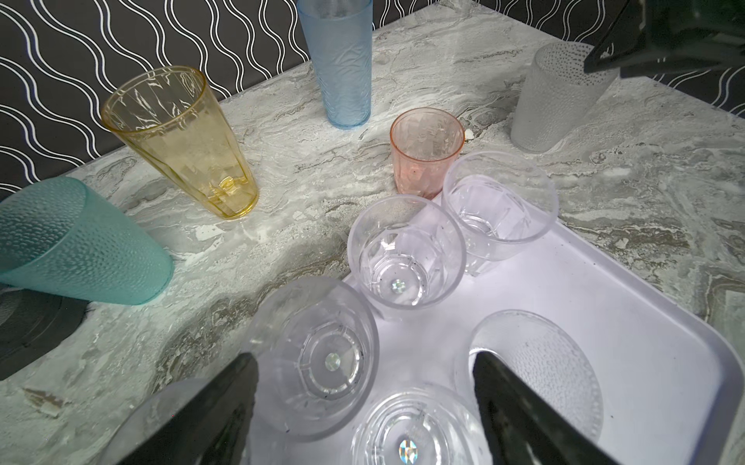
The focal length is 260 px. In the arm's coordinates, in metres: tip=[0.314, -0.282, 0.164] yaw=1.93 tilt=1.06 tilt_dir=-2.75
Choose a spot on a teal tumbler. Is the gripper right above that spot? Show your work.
Teal tumbler: pixel (76, 250)
Going straight down, the gripper lands at: (372, 380)
Gap right in the image ≈ -0.216 m
Gap up in the image ≈ 0.077 m
Image right, in the arm's axes = (cos(yaw), sin(yaw)) = (cos(1.93), sin(1.93)) = (-0.352, 0.936)
Image up, in the arm's axes = (-sin(yaw), cos(yaw)) = (-0.936, -0.352)
Move = gap right * image right + gap up * image up = -0.216 * (-0.352, 0.936) + 0.077 * (-0.936, -0.352) = (0.004, -0.229) m
Target = tip + move = (0.314, -0.282) + (0.004, -0.229) = (0.318, -0.511) m
Length of the move = sqrt(0.004^2 + (-0.229)^2) = 0.229 m
Lined up (within 0.02 m)? 0.229 >= 0.02, so no
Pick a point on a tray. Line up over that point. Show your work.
Tray: pixel (668, 369)
Going straight down, the gripper lands at: (372, 380)
Gap right in the image ≈ 0.239 m
Gap up in the image ≈ 0.013 m
Image right, in the arm's axes = (cos(yaw), sin(yaw)) = (cos(1.93), sin(1.93)) = (-0.352, 0.936)
Image up, in the arm's axes = (-sin(yaw), cos(yaw)) = (-0.936, -0.352)
Move = gap right * image right + gap up * image up = 0.239 * (-0.352, 0.936) + 0.013 * (-0.936, -0.352) = (-0.096, 0.219) m
Target = tip + move = (0.314, -0.282) + (-0.096, 0.219) = (0.218, -0.063) m
Length of the move = sqrt((-0.096)^2 + 0.219^2) = 0.239 m
Lined up before the move (within 0.02 m)? 0.239 >= 0.02, so no
